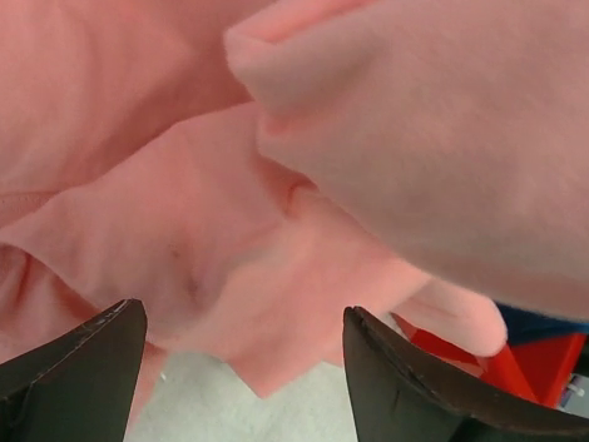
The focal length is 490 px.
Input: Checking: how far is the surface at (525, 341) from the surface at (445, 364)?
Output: Approximately 0.256m.
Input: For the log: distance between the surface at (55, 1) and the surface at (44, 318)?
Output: ~0.118m
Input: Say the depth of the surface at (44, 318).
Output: Approximately 0.161m.
